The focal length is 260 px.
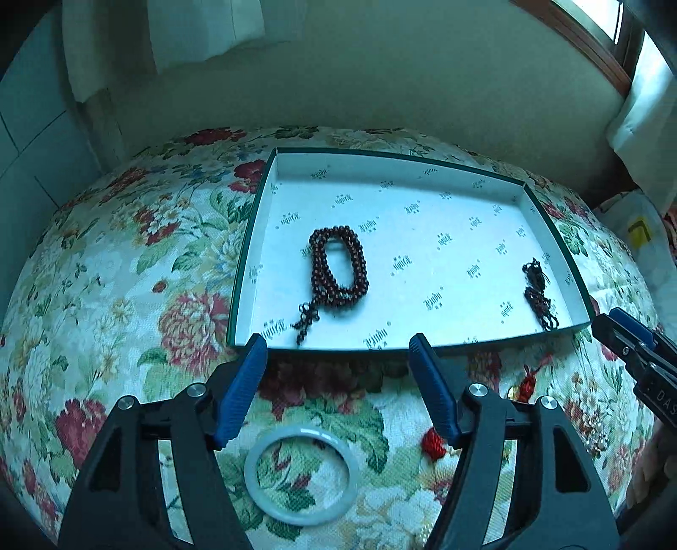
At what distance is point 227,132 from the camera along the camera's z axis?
1.244ft

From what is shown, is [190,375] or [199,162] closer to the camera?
[190,375]

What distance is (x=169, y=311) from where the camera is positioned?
176 millimetres

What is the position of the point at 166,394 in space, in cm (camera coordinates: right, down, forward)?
(-12.2, 8.6, 14.1)

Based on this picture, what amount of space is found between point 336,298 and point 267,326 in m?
0.053

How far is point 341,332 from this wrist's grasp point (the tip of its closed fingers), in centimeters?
5.1

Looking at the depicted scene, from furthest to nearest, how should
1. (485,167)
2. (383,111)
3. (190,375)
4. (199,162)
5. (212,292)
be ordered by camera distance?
1. (383,111)
2. (485,167)
3. (199,162)
4. (212,292)
5. (190,375)

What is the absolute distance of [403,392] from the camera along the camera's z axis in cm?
16.1

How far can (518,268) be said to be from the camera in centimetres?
23.2

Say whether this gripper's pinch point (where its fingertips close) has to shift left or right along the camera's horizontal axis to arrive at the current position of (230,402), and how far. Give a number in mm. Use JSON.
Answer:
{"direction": "left", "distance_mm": 36}

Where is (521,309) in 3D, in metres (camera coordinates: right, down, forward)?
(0.176, 0.035, 0.203)

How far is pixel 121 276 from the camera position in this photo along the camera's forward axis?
18.8 centimetres

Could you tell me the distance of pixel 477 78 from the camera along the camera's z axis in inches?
13.45

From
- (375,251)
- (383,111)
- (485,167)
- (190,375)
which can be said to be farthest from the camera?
(383,111)

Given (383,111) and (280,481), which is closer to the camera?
(280,481)

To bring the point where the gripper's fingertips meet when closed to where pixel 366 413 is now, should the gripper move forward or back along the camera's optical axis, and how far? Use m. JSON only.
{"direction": "forward", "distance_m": 0.021}

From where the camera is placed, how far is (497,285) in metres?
0.217

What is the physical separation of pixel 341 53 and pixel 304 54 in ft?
0.210

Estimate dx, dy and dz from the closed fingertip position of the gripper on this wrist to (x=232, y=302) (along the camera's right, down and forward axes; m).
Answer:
(-0.064, -0.017, 0.019)

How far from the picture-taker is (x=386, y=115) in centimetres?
43.1

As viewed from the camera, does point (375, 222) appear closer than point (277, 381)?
No

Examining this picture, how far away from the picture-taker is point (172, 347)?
0.161m

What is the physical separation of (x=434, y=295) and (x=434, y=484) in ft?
0.489

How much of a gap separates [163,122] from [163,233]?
375mm

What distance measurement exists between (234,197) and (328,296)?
157 millimetres

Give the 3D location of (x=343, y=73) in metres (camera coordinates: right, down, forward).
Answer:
(0.010, -0.352, 0.362)

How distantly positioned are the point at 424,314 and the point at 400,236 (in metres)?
0.081
